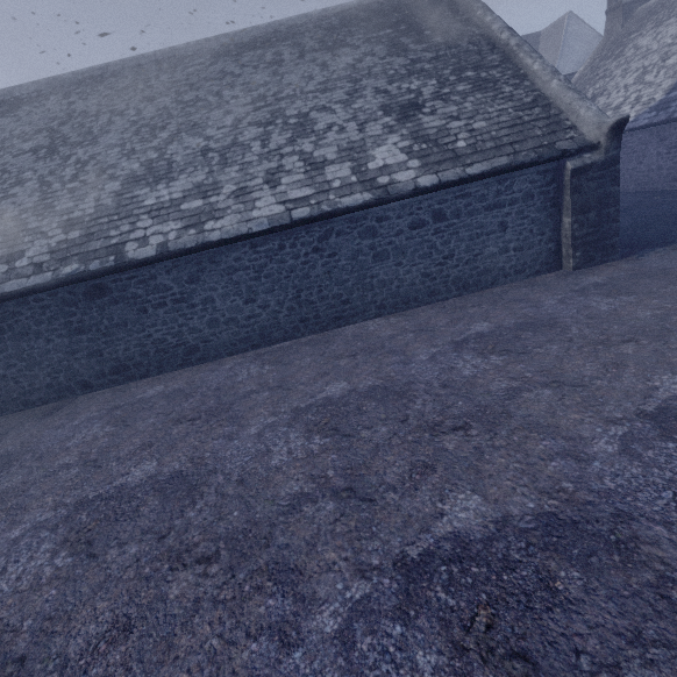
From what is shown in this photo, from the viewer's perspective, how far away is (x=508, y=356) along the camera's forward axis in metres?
6.32

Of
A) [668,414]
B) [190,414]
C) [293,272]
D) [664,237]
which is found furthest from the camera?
[664,237]

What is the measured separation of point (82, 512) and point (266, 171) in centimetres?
801

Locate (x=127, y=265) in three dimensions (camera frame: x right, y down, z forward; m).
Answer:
(-4.84, -1.67, 8.45)

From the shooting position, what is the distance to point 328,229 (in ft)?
29.0

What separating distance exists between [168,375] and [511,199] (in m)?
9.58

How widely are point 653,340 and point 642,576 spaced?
4.24m

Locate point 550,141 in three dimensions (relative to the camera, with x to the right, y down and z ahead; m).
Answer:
(5.06, -4.71, 8.84)

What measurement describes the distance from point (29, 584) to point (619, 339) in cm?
859

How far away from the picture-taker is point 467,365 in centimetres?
636

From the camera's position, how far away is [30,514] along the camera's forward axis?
534cm

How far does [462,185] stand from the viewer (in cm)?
887

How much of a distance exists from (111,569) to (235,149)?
31.0ft

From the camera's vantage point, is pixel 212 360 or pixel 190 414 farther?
pixel 212 360

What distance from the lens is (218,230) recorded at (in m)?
8.57

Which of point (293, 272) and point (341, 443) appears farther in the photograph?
point (293, 272)

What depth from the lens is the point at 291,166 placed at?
30.5 ft

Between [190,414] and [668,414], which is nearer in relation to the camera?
[668,414]

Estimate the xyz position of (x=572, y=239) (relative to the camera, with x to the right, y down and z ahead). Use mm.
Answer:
(5801, -2472, 9229)

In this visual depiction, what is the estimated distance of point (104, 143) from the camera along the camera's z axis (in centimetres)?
1046

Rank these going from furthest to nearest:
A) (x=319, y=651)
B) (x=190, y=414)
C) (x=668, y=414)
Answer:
(x=190, y=414)
(x=668, y=414)
(x=319, y=651)

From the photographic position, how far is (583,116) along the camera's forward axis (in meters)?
8.85

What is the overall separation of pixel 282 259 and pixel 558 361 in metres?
6.15
